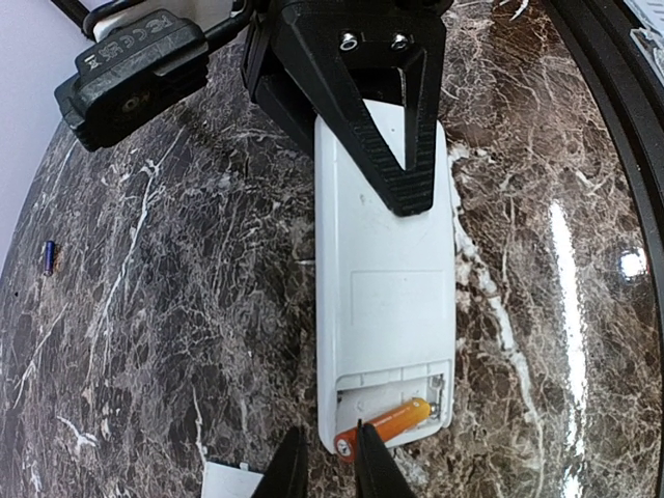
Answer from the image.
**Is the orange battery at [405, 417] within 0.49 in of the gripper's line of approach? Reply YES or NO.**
NO

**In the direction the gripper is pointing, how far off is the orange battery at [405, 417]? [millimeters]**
19 mm

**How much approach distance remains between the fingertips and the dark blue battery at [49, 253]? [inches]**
8.6 in

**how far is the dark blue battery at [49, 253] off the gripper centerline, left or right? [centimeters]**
30.4 cm left

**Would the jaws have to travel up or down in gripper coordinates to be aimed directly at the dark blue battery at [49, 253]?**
down

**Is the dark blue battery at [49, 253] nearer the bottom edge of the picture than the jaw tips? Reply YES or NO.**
NO

